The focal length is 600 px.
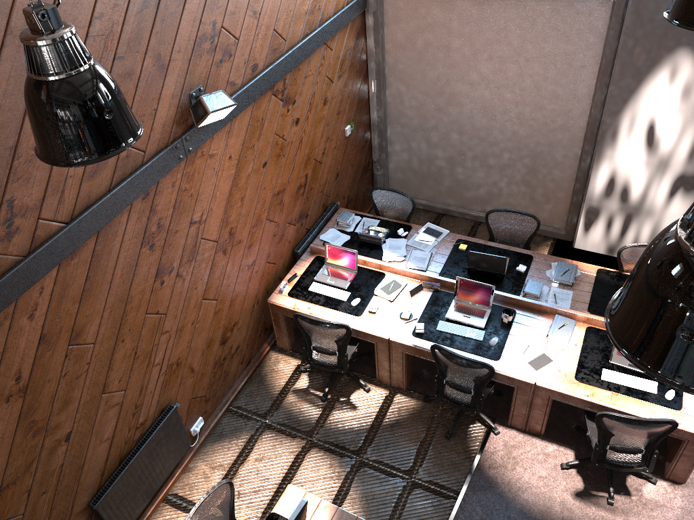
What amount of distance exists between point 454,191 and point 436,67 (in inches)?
68.3

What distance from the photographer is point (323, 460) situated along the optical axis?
222 inches

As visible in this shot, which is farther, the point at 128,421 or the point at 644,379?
the point at 644,379

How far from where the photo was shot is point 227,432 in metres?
5.93

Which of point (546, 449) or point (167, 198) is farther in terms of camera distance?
point (546, 449)

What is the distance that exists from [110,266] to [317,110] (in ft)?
10.1

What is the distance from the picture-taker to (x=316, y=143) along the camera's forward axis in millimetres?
6635

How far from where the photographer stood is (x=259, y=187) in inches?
227

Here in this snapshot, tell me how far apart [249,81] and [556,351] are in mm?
3643

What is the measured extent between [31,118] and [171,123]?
2.10m

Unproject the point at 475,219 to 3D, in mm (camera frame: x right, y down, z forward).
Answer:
(1740, -555, 8142)

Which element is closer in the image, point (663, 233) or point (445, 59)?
point (663, 233)

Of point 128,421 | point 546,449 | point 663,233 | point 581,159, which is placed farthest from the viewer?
point 581,159

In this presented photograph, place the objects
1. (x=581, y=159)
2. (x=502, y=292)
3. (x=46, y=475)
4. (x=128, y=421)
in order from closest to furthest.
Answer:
(x=46, y=475) → (x=128, y=421) → (x=502, y=292) → (x=581, y=159)

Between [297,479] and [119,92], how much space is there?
408cm

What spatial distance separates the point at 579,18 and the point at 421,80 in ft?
6.24

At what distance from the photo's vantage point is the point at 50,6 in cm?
223

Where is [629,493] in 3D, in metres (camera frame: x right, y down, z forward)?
(2.43, 2.01, 5.17)

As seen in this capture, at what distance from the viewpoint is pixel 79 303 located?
406 cm

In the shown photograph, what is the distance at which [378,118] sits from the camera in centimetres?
781

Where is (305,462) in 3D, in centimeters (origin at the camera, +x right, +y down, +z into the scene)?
(-39, 190, 562)

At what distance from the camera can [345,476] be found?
18.0ft

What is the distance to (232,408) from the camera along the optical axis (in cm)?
614
